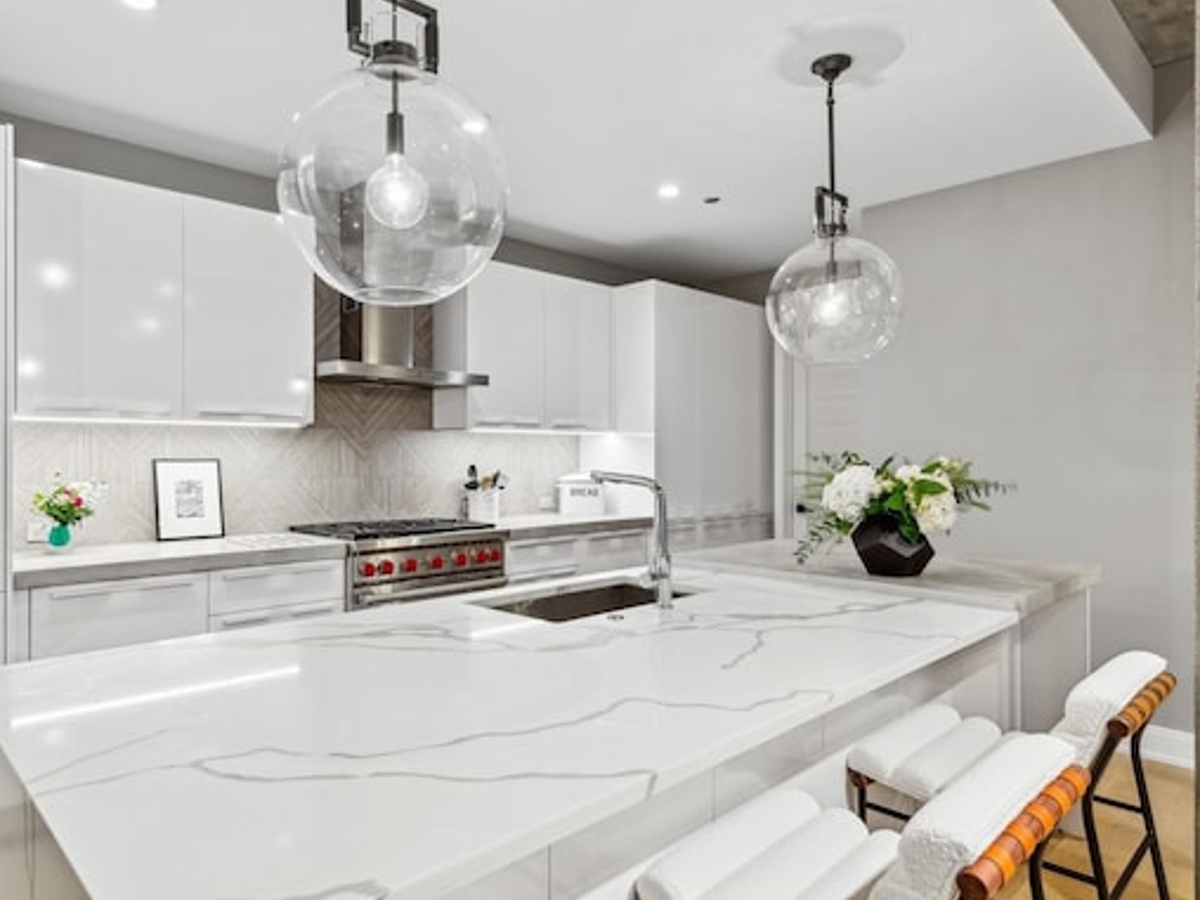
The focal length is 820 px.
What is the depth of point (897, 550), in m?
2.420
